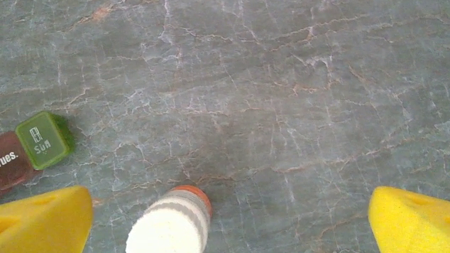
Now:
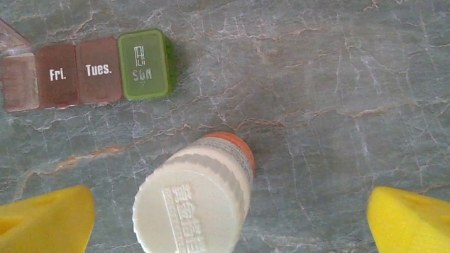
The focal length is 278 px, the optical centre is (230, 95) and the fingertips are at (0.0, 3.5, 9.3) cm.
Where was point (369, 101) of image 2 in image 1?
[294, 161]
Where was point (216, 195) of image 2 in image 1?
[186, 230]
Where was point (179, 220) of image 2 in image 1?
[161, 249]
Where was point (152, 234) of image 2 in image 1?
out of view
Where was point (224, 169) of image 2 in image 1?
[190, 213]
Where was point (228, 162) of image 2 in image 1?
[193, 208]
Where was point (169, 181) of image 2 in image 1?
[155, 221]
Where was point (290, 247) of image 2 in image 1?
out of view
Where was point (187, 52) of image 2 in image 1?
[161, 123]
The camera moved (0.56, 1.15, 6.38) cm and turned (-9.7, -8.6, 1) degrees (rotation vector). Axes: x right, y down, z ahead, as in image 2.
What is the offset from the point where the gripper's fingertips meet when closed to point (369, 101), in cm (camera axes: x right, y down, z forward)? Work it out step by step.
Match in image 1: (294, 161)
Lens distortion: small
Corrected for the turn = (294, 161) rotated by (9.7, 8.6, -1) degrees = (338, 113)
Parallax in x = 338 - 369 = -31 px
Pixels from centre = 338 - 230 = 108 px
Depth = (focal length * move right - pixels from centre * move ahead) / parallax = (278 * 0.56 - 108 * 6.38) / (-31) = (155.68 - 689.04) / (-31) = -533.36 / (-31) = 17.2 cm
Right of the camera = (x - centre x) * depth / focal length = (369 - 230) * 17.2 / 278 = 8.6 cm
Down from the camera = (y - centre y) * depth / focal length = (101 - 95) * 17.2 / 278 = 0.4 cm
Offset = (right, down, depth) - fingertips = (8.6, 0.4, 17.2) - (0.0, 3.5, 9.3) = (8.6, -3.1, 7.9) cm
Between the fingers? no
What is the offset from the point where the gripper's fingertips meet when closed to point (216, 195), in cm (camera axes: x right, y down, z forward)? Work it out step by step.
Match in image 1: (186, 230)
Lens distortion: small
Corrected for the turn = (186, 230) rotated by (9.7, 8.6, -1) degrees = (231, 175)
Parallax in y = 175 - 195 = -20 px
Pixels from centre = 175 - 95 = 80 px
Depth = (focal length * move down - pixels from centre * move ahead) / parallax = (278 * 1.15 - 80 * 6.38) / (-20) = (319.7 - 510.4) / (-20) = -190.7 / (-20) = 9.5 cm
Right of the camera = (x - centre x) * depth / focal length = (216 - 230) * 9.5 / 278 = -0.5 cm
Down from the camera = (y - centre y) * depth / focal length = (195 - 95) * 9.5 / 278 = 3.4 cm
Offset = (right, down, depth) - fingertips = (-0.5, 3.4, 9.5) - (0.0, 3.5, 9.3) = (-0.5, -0.1, 0.2) cm
Between the fingers? yes
